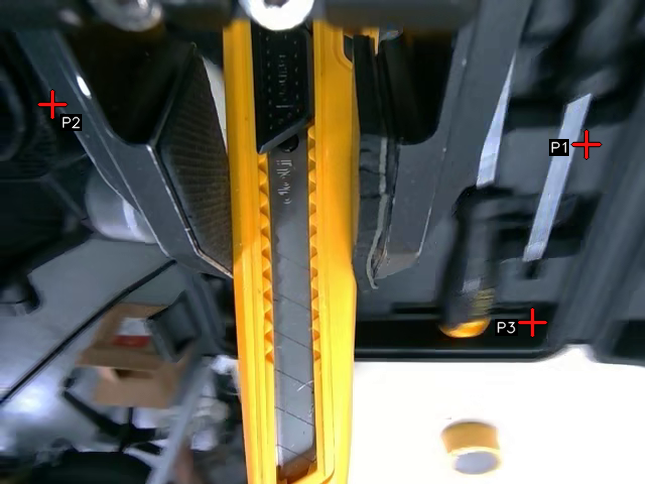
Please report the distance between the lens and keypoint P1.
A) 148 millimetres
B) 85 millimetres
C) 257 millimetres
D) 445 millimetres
A
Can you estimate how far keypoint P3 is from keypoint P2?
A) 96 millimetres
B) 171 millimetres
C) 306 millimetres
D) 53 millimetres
C
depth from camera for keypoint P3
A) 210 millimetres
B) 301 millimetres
A
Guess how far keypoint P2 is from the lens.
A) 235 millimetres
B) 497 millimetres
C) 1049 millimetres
A
